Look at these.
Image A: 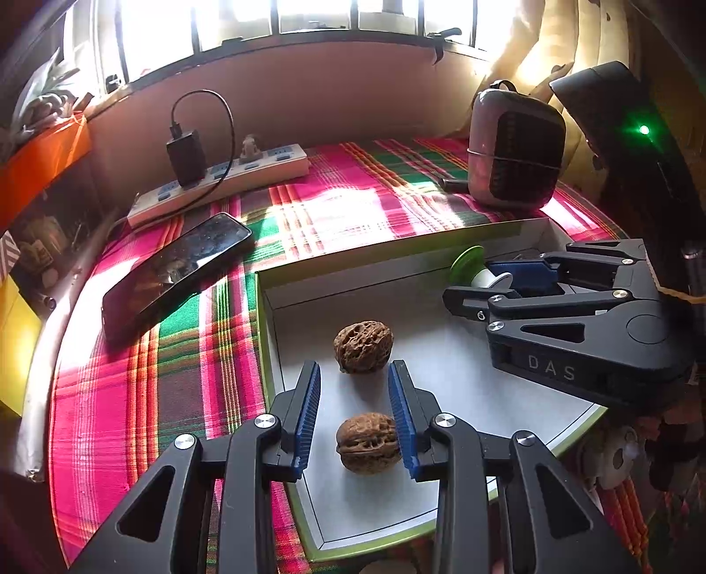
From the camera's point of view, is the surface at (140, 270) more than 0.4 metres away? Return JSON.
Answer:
{"estimate": false}
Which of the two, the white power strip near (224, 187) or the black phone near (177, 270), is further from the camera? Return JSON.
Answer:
{"estimate": "white power strip"}
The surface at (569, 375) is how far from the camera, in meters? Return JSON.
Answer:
{"estimate_m": 0.063}
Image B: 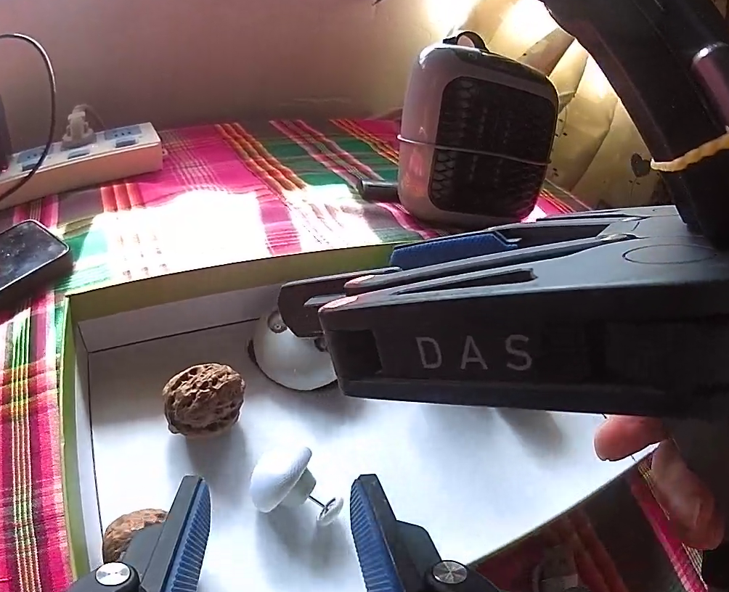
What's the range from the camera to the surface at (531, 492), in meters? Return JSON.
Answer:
{"estimate_m": 0.165}
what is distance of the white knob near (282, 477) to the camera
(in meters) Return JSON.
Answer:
{"estimate_m": 0.120}
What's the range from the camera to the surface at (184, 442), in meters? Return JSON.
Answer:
{"estimate_m": 0.150}
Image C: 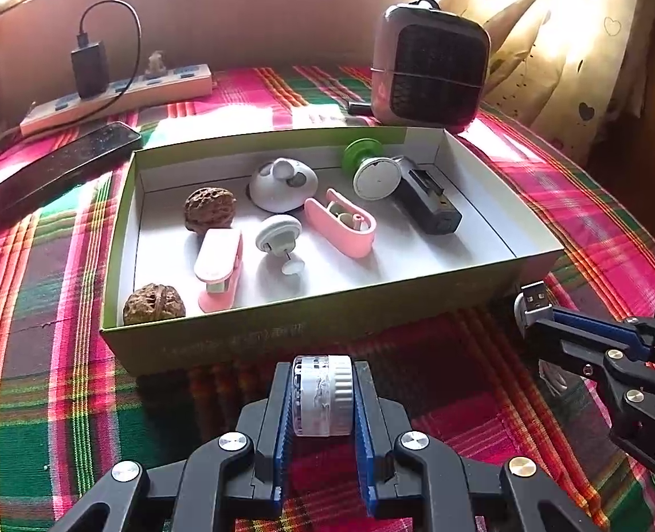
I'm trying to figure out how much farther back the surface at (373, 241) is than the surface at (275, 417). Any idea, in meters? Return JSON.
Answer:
{"estimate_m": 0.110}
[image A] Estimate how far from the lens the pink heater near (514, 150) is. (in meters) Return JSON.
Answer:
{"estimate_m": 0.201}
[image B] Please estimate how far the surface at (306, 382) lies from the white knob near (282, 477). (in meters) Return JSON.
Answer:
{"estimate_m": 0.061}
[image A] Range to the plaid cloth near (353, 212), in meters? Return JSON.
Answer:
{"estimate_m": 0.250}
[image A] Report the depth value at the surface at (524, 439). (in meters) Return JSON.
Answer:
{"estimate_m": 0.060}
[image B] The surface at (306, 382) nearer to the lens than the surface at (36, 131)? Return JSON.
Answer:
{"estimate": true}
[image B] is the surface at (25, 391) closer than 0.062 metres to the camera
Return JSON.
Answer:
{"estimate": false}
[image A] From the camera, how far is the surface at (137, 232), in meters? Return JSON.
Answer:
{"estimate_m": 0.267}
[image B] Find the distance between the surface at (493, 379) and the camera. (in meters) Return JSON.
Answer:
{"estimate_m": 0.068}
